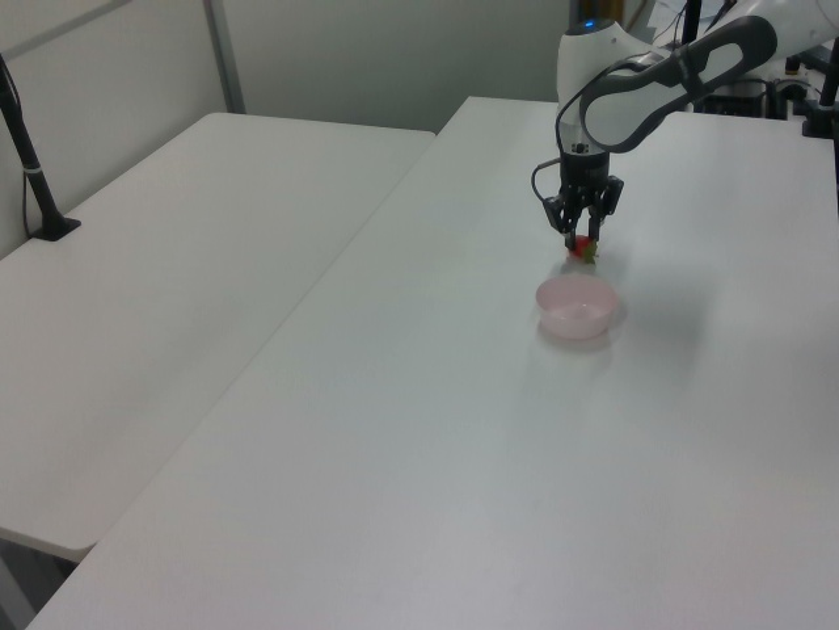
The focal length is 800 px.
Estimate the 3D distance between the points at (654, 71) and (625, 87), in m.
0.04
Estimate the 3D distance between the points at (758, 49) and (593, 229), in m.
0.45
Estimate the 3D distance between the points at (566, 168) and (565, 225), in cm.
9.9
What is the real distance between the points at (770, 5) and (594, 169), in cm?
35.4
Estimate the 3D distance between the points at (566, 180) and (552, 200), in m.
0.04
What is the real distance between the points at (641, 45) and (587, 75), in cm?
7.9
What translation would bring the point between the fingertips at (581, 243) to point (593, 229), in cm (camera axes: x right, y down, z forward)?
1.8, -2.3, -0.6
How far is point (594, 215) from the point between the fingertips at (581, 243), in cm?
5.1
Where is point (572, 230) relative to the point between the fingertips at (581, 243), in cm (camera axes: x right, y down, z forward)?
-2.4, -1.7, -4.4
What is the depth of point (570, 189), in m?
1.23
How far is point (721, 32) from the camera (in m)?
0.92
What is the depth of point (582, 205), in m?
1.25
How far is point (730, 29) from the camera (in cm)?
91.3
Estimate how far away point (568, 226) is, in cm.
127.7
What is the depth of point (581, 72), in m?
1.10
